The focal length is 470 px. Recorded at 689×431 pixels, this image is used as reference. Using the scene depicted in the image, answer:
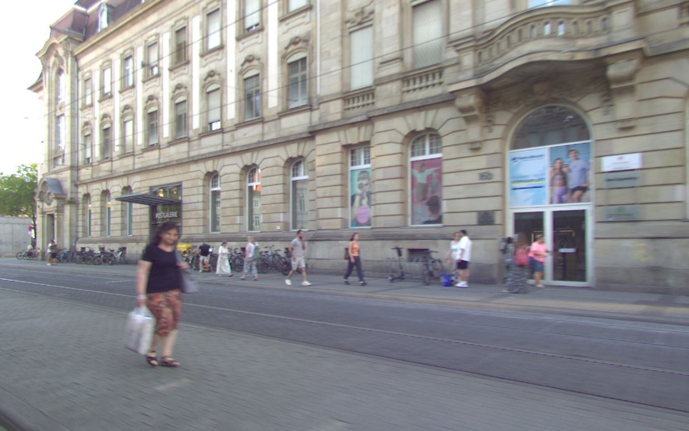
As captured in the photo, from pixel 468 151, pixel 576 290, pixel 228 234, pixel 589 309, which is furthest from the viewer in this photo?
pixel 228 234

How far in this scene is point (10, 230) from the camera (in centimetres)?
5276

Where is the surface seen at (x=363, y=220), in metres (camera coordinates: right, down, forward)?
(0.79, 0.21, 19.81)

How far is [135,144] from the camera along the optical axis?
32.3 metres

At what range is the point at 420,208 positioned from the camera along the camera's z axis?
1786 cm

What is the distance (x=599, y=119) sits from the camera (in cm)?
1393

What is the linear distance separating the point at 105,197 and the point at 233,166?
16164 millimetres

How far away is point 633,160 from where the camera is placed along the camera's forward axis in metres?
13.3

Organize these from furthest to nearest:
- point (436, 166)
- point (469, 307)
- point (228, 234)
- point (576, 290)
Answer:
point (228, 234)
point (436, 166)
point (576, 290)
point (469, 307)

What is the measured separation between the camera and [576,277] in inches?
568

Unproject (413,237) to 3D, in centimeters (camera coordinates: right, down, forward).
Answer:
(249, 80, 1722)

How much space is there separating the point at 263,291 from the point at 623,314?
30.3 ft

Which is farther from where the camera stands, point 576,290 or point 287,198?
point 287,198

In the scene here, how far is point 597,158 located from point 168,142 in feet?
80.7

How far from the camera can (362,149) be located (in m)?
20.0

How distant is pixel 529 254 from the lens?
12.4m

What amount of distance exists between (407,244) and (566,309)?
8.28 m

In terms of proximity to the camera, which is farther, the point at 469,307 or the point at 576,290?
the point at 576,290

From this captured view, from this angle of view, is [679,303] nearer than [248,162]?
Yes

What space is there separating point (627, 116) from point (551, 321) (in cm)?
799

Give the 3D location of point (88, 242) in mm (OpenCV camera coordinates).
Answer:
(-20443, 2081, 36070)

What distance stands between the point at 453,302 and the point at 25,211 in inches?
2991

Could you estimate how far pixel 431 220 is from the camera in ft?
57.7
